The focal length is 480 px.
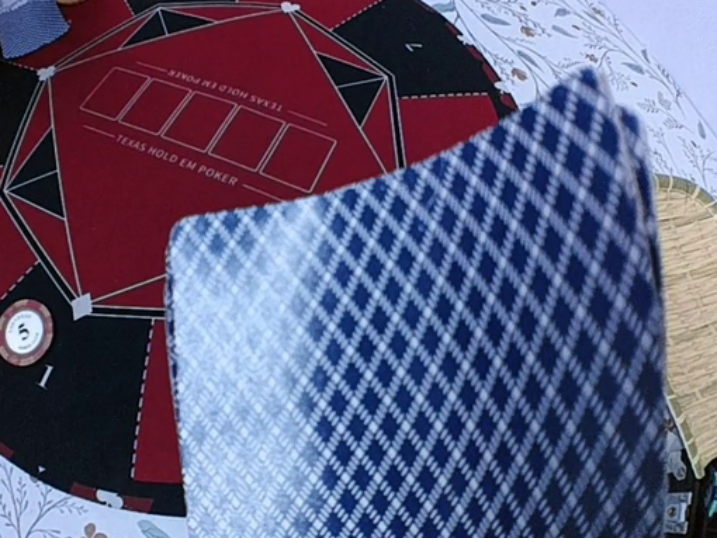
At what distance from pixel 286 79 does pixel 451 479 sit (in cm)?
32.8

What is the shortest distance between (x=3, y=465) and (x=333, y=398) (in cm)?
25.9

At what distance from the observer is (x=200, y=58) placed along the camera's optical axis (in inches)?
12.70

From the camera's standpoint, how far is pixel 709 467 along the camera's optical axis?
8.96 inches

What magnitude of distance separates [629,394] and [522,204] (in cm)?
2.2

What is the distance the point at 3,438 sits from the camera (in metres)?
0.201

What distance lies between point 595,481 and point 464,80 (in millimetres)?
364

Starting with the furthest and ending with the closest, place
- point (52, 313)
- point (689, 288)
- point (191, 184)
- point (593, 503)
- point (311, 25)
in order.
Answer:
point (311, 25) → point (689, 288) → point (191, 184) → point (52, 313) → point (593, 503)

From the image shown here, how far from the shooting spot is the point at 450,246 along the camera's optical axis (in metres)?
0.050

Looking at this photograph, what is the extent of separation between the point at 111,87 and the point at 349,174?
0.188m

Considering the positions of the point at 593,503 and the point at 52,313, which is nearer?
the point at 593,503

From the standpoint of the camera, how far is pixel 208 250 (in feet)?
0.196

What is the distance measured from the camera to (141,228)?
10.39 inches

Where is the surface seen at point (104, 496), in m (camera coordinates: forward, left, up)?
(0.203, 0.130, -0.118)

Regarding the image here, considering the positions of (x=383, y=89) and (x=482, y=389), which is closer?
(x=482, y=389)

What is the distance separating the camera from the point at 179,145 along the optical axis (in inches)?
11.41

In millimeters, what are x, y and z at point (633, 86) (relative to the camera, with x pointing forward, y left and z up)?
(410, -282, 187)

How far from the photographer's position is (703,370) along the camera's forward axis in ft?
0.883

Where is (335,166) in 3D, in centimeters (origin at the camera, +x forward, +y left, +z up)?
(30.2, 1.5, 6.6)

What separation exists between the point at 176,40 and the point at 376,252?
1.172ft

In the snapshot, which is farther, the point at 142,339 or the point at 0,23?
the point at 0,23

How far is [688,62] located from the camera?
0.414m

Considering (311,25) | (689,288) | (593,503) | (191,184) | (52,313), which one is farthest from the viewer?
(311,25)
